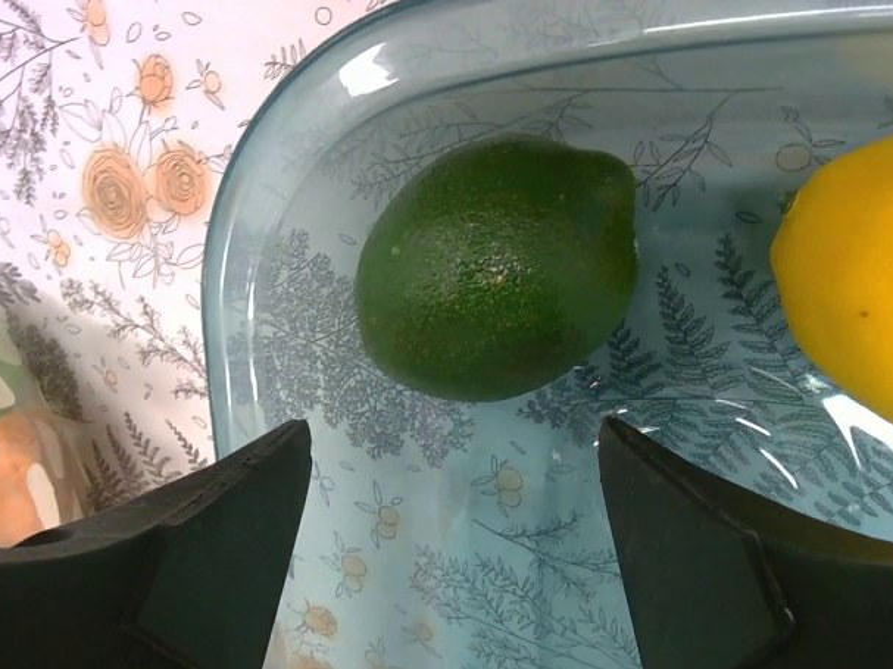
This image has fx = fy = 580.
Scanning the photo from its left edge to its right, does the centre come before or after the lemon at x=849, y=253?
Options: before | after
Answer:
before
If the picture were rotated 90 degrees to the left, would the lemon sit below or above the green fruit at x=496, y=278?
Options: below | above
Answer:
above
